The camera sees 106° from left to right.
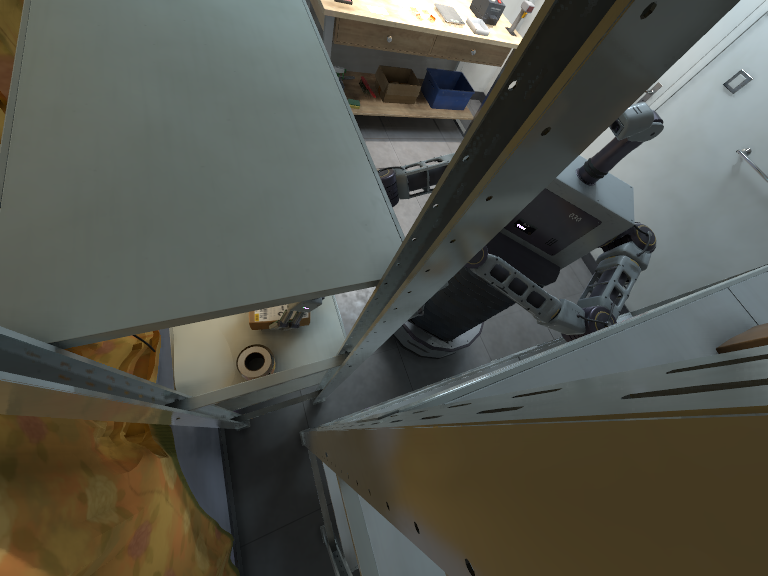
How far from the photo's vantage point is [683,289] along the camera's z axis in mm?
2049

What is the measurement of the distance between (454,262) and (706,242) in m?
2.616

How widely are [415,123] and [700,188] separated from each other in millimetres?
2193

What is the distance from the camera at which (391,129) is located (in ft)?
8.782

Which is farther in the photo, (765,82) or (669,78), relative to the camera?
(669,78)

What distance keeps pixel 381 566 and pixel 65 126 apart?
87.4 centimetres

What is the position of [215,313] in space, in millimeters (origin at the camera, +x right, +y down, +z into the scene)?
(-174, 26, 300)

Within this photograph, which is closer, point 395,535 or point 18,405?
point 18,405

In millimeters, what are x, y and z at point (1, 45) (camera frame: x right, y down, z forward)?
(-536, -340, 408)

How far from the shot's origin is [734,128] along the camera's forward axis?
170.9 cm

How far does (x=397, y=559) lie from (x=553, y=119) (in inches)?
31.31

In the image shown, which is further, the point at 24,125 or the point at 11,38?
the point at 11,38

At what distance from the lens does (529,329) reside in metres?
2.123

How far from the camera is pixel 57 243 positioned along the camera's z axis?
283mm

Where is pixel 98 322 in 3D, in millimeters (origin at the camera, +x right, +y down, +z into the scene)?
(-259, 31, 264)

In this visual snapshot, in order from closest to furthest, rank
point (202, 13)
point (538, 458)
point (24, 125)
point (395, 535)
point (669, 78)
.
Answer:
point (538, 458) → point (24, 125) → point (202, 13) → point (395, 535) → point (669, 78)

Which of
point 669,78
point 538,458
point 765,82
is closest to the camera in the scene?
point 538,458

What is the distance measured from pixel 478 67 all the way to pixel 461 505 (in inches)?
151.32

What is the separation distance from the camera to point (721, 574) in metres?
0.039

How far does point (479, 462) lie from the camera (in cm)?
8.5

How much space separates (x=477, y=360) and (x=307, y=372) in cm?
148.9

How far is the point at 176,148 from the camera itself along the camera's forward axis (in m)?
0.366

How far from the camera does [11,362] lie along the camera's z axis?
25.0 centimetres
